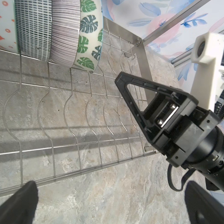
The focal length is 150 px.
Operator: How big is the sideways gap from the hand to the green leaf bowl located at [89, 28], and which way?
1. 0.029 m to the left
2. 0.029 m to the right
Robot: 1. 0.029 m to the left
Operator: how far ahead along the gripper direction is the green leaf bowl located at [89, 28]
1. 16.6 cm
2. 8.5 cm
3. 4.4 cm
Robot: 1. 16.6 cm
